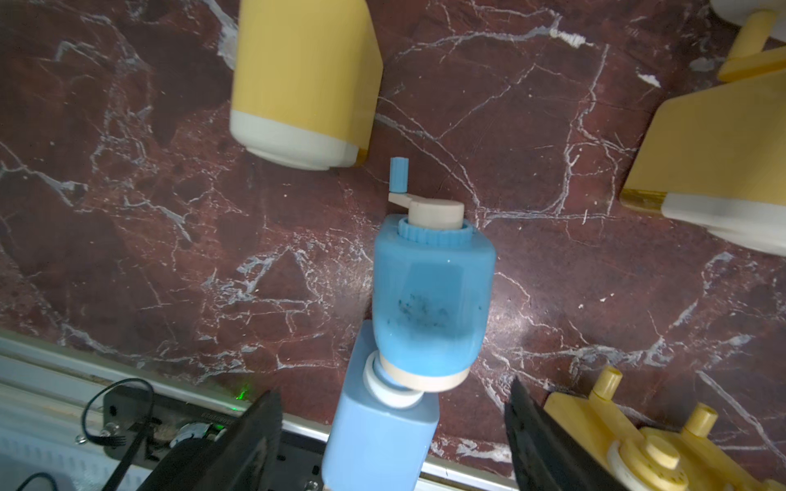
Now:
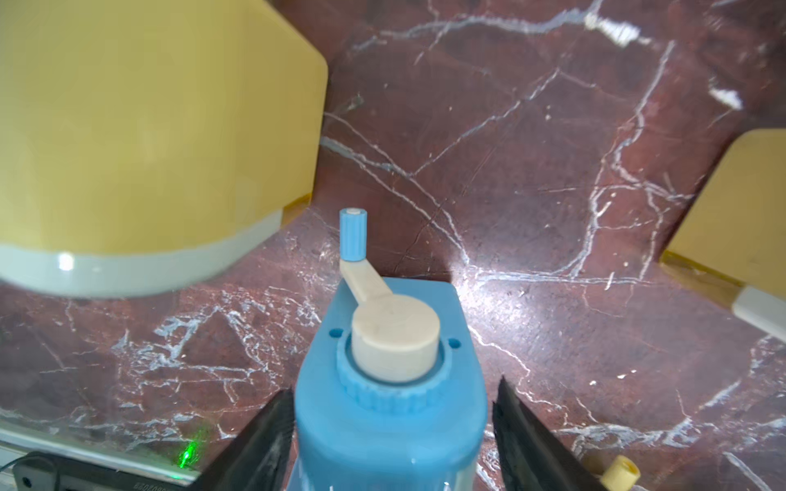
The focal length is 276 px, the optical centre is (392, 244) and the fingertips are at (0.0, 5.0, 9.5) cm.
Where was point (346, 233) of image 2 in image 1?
[395, 172]
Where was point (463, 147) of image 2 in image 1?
[472, 118]
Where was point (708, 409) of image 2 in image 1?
[676, 329]
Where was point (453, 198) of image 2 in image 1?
[466, 155]
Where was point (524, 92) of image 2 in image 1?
[513, 79]
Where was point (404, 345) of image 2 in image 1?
[444, 206]
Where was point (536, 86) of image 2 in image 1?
[521, 75]
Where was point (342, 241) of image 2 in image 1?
[391, 178]
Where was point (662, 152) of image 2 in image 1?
[611, 117]
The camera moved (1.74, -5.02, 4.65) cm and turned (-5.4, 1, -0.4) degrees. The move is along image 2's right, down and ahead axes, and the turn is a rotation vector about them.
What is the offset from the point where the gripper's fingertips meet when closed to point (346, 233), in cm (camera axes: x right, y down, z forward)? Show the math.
Same point in image 1: (395, 172)
Lens distortion: small
With the camera's turn undone = (395, 172) rotated by (5.4, -1, 0.4) degrees = (391, 143)
Shift in y = 143 - 233 = -90 px
Pixels from centre = 143 - 244 = -101 px
Depth = (focal length * move down - pixels from centre * move ahead) / shift = (276 * (-5.02) - (-101) * 4.65) / (-90) = (-1385.52 - (-469.65)) / (-90) = -915.87 / (-90) = 10.2 cm
Right of the camera = (x - centre x) * depth / focal length = (346 - 392) * 10.2 / 276 = -1.7 cm
Down from the camera = (y - centre y) * depth / focal length = (233 - 244) * 10.2 / 276 = -0.4 cm
Offset = (right, down, depth) - fingertips = (-1.7, -0.4, 10.2) - (0.0, 5.0, 9.5) = (-1.7, -5.4, 0.7) cm
Is that point where the fingertips would close? no
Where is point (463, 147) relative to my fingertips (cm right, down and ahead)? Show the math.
Same point in image 1: (472, 118)
Lens distortion: small, but non-square pixels can throw off triangulation
Depth: about 11.8 cm
Right of the camera: about 3.0 cm
Down from the camera: about -3.9 cm
Offset = (right, down, depth) - fingertips = (3.0, -3.9, 11.8) - (0.0, 5.0, 9.5) = (3.0, -8.9, 2.3) cm
Is that point where the fingertips would close? no
